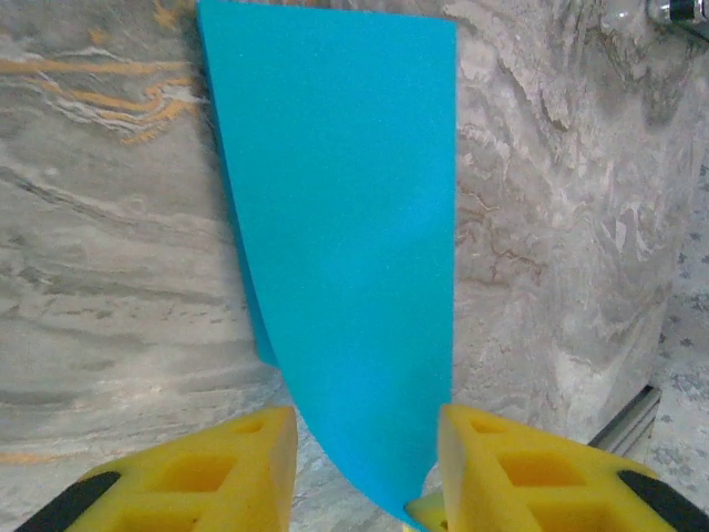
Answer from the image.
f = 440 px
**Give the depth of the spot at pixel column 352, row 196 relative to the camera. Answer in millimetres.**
133

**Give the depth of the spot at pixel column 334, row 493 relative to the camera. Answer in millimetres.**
168

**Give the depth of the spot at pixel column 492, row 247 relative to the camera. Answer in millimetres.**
208

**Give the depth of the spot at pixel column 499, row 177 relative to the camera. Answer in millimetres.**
199

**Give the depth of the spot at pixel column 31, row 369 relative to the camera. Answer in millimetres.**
91

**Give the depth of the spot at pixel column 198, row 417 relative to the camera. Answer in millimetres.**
121

